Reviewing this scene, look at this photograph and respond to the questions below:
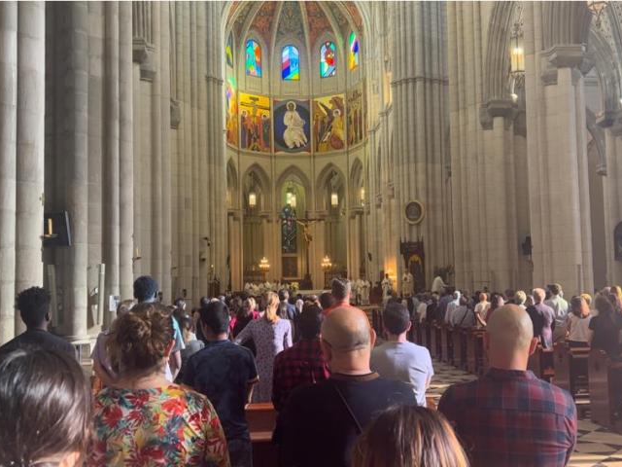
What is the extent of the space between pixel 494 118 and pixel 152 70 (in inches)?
427

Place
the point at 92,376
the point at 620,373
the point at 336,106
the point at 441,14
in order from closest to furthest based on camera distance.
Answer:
the point at 92,376
the point at 620,373
the point at 441,14
the point at 336,106

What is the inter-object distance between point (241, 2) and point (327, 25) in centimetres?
749

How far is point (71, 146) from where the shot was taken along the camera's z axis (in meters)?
11.1

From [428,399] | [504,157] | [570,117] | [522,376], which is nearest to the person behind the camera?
[522,376]

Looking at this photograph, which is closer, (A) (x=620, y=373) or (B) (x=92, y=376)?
(B) (x=92, y=376)

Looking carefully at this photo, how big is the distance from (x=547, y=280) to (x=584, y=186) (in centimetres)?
269

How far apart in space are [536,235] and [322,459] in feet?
51.7

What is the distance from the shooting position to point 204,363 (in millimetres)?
4276

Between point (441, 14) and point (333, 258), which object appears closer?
point (441, 14)

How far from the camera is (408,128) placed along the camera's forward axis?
31.9 metres

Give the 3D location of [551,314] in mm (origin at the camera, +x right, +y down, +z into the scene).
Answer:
(3486, 1177, 10494)

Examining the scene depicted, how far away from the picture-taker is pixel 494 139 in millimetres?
22977

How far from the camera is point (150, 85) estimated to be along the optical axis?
1818 centimetres

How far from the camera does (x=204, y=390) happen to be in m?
4.26

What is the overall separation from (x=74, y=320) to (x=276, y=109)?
42.7m

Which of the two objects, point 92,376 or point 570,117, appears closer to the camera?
point 92,376

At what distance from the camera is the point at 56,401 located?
176 centimetres

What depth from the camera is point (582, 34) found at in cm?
1766

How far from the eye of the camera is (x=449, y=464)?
1.64m

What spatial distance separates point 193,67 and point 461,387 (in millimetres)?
26443

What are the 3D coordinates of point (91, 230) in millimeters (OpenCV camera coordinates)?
(-3492, -54, 11862)

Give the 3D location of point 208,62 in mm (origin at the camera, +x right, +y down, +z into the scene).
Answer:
(-4591, -7653, 33132)
